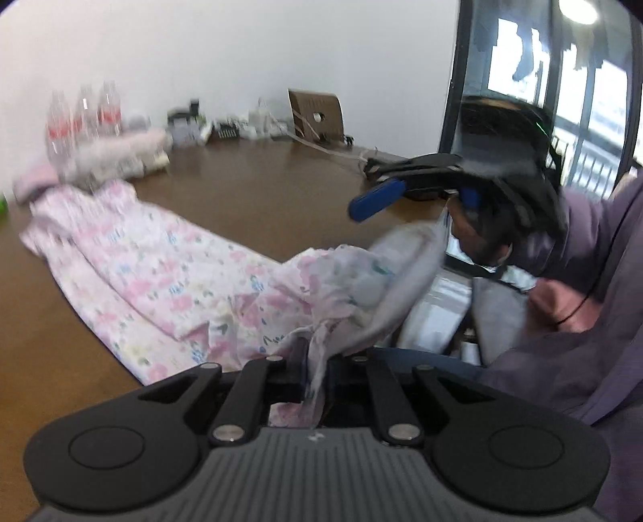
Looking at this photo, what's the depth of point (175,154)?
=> Approximately 64.0 centimetres.
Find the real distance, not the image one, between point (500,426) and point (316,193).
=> 45.4 centimetres
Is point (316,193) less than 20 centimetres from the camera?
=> No
